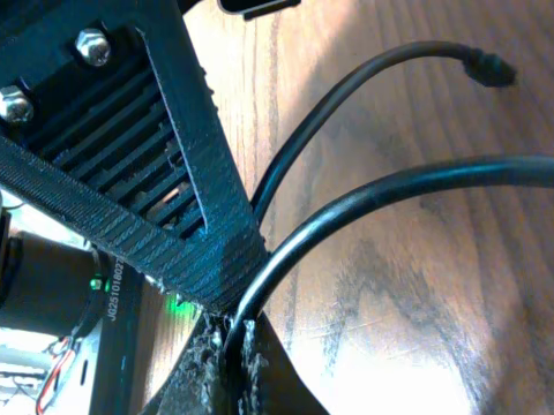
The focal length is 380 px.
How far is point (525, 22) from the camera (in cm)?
14.3
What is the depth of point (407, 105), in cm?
16.8
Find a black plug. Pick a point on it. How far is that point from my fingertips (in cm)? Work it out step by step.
Where the fingertips would meet: pixel (223, 343), depth ≈ 9.5 cm
Black plug: pixel (489, 70), depth ≈ 14.6 cm
Forward = object depth - fingertip depth = 14.6 - 9.5 = 5.1 cm
Right of the fingertips ≈ 10.5 cm
Down from the fingertips ≈ -8.8 cm
Straight-line distance = √(forward² + right² + down²) = √(5.1² + 10.5² + (-8.8)²) = 14.6 cm
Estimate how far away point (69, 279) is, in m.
0.25
